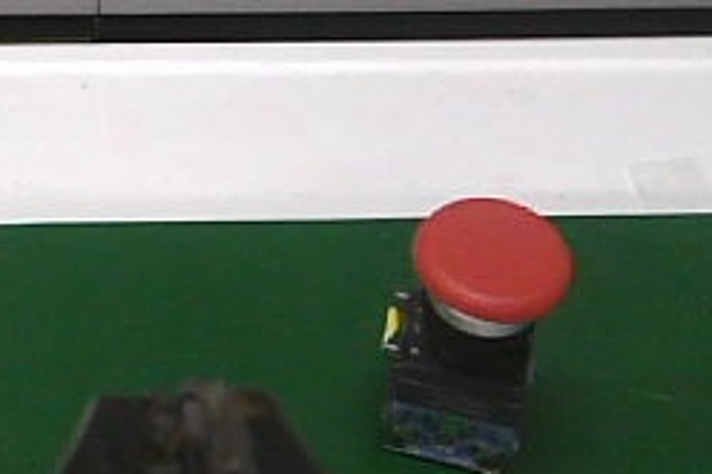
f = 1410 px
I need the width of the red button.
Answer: 4 centimeters
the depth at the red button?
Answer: 36 centimeters
